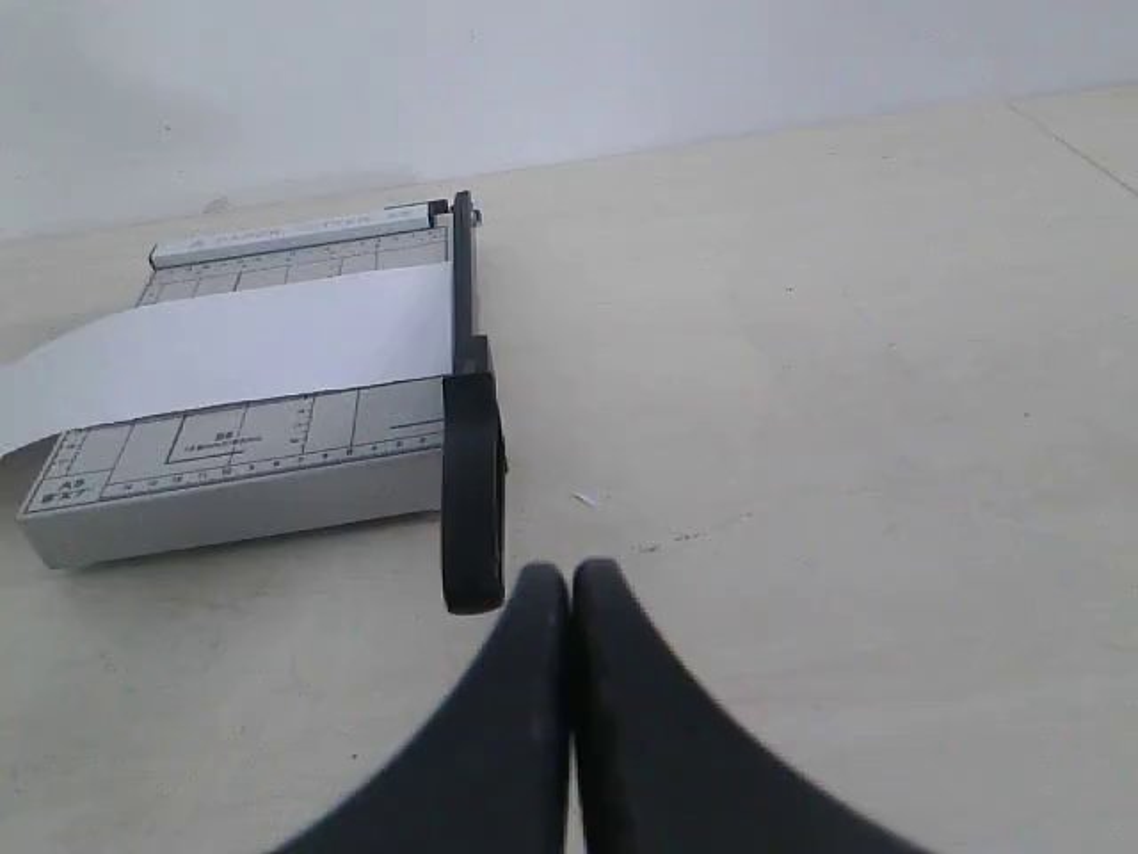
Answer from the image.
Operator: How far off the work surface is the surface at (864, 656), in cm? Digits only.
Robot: 0.0
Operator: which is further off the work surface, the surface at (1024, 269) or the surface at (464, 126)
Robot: surface at (464, 126)
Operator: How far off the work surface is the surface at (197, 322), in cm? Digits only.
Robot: 3.7
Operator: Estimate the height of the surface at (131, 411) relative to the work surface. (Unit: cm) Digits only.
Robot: 3.7
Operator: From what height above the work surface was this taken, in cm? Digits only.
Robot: 26.2
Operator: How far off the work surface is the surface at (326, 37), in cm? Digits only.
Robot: 11.1
